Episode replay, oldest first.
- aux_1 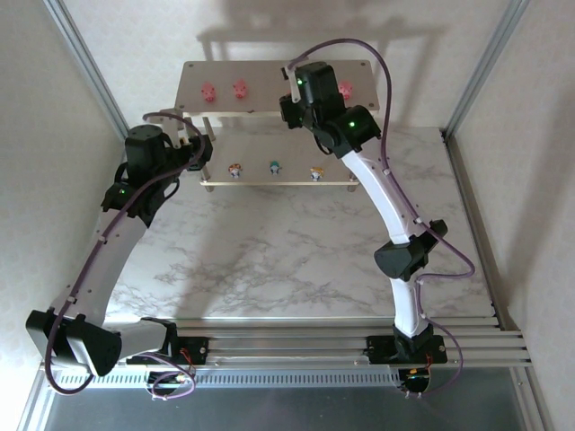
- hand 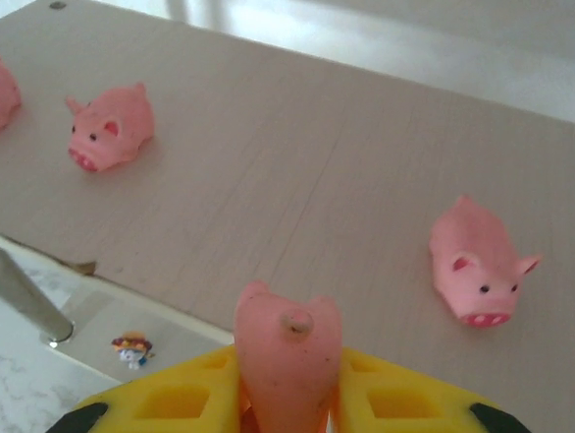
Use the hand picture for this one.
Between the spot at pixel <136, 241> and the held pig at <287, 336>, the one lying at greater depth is the spot at pixel <136, 241>.
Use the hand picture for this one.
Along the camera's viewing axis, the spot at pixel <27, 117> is 0.213m out.
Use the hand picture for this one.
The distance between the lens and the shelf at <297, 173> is 0.196m.
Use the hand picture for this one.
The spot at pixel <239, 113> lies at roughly 0.224m from the camera.
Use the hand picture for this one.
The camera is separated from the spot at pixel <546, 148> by 0.219m.
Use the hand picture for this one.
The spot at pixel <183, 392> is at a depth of 0.071m.
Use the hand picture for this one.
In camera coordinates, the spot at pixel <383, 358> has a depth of 0.141m.
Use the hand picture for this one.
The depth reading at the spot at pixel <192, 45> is 0.267m.
